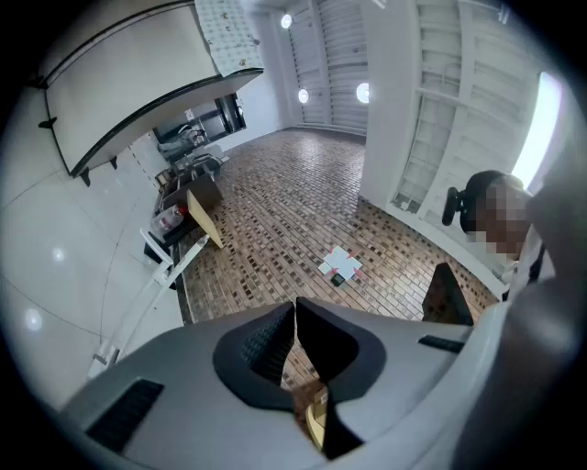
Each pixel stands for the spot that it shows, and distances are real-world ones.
Prompt: I want to know how far the spot at column 356, row 203 is from the spot at column 199, row 312. Reply in plain English.
Response: Around 215 cm, point to point.

Prompt: If I'm looking through this camera, how far away is the spot at column 346, row 130? Reply in plain English.
Response: Estimated at 410 cm.

Prompt: What's the length of the vector from the spot at column 334, row 105 to the spot at column 371, row 211? Reply in plain English.
Response: ~533 cm

Prompt: need distance the spot at column 346, row 130 to the spot at column 176, row 217
Reply in plain English.
Response: Somewhere around 543 cm.

